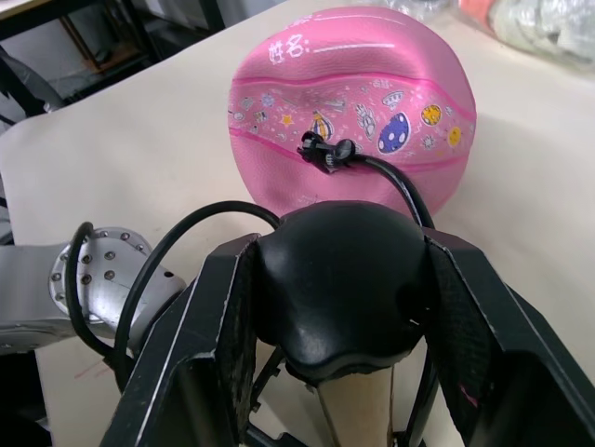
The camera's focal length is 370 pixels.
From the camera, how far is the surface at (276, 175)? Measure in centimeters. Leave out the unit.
25.9
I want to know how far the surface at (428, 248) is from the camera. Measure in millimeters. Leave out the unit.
86
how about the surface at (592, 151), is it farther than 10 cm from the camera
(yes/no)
Yes.
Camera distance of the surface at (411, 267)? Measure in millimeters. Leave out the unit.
79
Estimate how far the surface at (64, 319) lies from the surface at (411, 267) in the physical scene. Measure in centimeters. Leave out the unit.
20.3
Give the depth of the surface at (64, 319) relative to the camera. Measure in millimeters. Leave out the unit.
201
